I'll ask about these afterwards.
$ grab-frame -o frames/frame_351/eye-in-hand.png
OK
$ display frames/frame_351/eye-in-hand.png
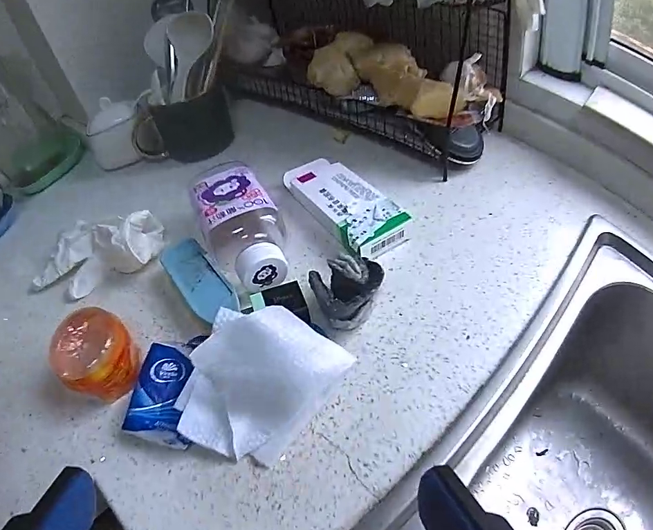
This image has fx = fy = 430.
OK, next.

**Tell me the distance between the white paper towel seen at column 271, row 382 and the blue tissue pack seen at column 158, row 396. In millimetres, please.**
87mm

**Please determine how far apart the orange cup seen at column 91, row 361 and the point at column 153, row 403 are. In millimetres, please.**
54mm

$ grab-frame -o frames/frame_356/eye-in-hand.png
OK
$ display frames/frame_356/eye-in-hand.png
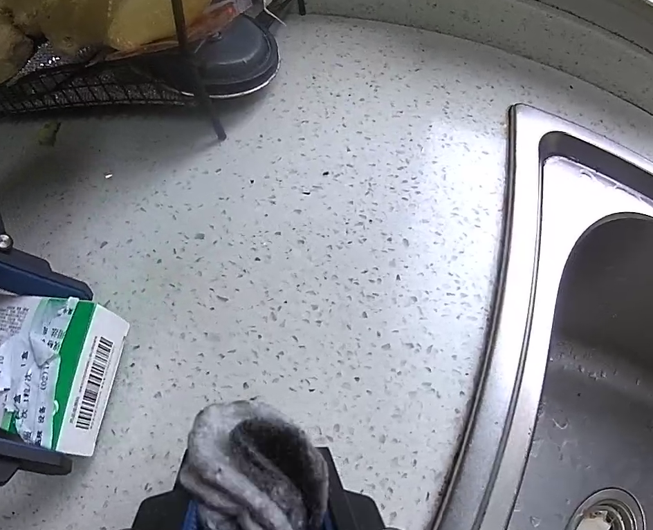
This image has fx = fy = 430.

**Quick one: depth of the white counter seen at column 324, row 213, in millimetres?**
219mm

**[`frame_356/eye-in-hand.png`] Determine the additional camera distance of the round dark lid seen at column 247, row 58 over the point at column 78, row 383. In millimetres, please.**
99mm

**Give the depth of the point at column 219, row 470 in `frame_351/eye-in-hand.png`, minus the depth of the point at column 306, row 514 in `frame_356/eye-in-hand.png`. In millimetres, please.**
147mm

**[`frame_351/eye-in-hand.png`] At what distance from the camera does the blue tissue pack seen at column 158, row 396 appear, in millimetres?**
256mm

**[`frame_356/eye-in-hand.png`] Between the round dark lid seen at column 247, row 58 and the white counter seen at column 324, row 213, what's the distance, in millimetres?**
124mm

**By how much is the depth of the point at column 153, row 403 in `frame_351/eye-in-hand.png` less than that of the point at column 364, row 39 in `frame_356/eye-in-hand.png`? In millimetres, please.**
49mm

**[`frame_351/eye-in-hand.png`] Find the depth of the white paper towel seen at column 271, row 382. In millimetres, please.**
236mm

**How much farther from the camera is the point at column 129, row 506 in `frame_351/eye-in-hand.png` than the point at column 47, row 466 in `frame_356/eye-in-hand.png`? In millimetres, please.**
96mm

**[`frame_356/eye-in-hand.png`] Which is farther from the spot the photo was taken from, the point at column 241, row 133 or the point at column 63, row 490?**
The point at column 241, row 133

